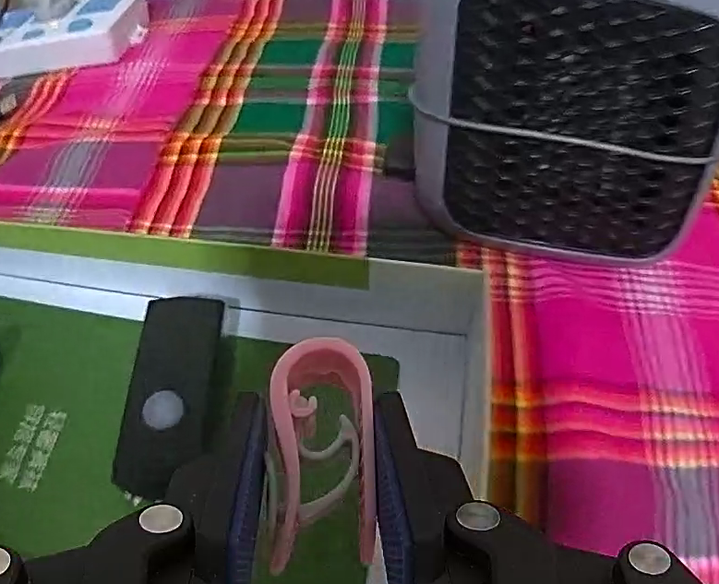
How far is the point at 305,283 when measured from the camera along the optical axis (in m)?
0.188

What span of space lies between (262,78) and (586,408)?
251mm

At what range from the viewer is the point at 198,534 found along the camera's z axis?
0.076 meters

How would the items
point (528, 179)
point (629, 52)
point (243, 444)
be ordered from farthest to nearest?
point (528, 179) > point (629, 52) > point (243, 444)

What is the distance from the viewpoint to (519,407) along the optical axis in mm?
183

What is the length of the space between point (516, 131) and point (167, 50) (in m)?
0.273

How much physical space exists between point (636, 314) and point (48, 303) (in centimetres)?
23.6

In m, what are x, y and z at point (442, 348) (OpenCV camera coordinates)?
(0.029, 0.019, 0.195)

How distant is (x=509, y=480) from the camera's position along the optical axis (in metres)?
0.167

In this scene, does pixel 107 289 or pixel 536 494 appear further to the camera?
pixel 107 289

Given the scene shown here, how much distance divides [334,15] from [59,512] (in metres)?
0.353

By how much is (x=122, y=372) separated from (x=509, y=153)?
15.4 centimetres

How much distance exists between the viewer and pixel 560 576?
7.4cm

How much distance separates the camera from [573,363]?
192 mm

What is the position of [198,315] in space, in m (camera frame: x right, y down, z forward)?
(-0.052, 0.008, 0.178)

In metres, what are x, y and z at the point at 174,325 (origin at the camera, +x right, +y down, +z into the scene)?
(-0.059, 0.011, 0.176)

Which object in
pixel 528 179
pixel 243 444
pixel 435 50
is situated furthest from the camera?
pixel 528 179

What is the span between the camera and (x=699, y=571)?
143mm

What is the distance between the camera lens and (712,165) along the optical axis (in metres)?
0.167

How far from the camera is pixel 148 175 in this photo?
0.257m

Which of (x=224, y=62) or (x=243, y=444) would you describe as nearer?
(x=243, y=444)

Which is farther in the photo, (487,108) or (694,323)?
(694,323)

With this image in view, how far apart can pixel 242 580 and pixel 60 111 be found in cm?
32.1
